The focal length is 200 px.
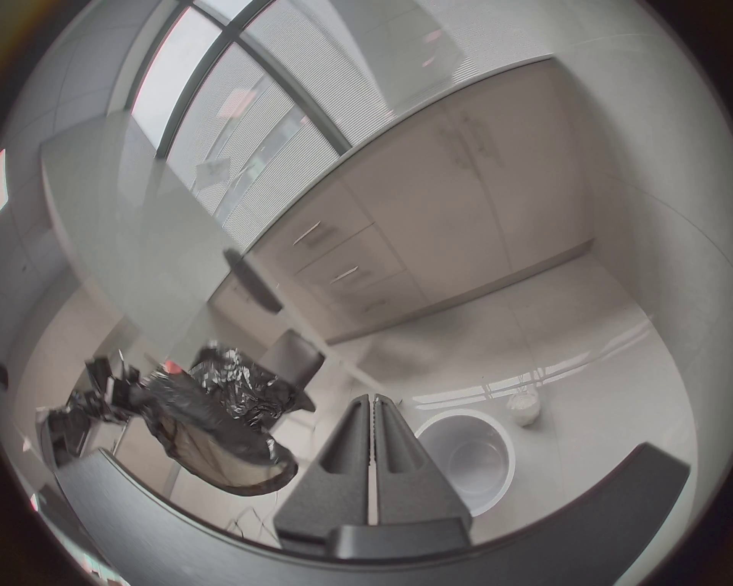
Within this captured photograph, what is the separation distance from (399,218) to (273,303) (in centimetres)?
47.1

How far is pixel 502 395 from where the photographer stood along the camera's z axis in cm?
51.7

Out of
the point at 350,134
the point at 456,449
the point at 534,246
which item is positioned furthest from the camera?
the point at 350,134

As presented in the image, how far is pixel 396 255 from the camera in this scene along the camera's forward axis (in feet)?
2.39

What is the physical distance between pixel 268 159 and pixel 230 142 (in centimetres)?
32.9

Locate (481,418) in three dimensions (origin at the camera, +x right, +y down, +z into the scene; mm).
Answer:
(242, 260, 336)

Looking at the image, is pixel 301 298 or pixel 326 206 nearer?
pixel 326 206

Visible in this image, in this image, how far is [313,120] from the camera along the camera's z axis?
2.498 ft

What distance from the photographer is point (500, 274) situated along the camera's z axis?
0.69m

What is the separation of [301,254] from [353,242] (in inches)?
9.22

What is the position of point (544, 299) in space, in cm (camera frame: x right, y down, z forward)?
(71.4, 2.0, 62.2)

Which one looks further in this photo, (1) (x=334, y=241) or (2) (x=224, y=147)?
(2) (x=224, y=147)

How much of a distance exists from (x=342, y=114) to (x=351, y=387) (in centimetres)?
139.9

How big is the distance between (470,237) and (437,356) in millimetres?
491

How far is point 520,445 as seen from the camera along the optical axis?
1.245ft

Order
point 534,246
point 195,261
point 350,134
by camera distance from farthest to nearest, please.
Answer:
point 195,261 → point 350,134 → point 534,246

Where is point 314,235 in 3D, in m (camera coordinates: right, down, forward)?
(-0.197, -0.225, 0.722)

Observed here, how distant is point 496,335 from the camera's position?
674mm

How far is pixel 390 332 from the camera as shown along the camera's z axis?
3.539 feet

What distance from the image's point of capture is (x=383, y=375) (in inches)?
35.15

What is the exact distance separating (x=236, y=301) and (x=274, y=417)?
903mm

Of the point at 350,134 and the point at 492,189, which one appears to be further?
the point at 350,134

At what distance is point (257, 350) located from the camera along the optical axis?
52.73 inches
